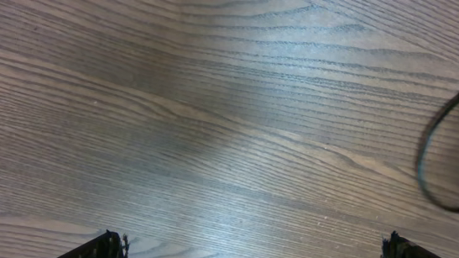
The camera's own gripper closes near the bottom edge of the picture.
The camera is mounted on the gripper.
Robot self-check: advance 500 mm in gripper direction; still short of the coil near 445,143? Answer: no
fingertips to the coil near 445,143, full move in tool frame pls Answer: right: 0.214 m, down: 0.054 m and forward: 0.210 m
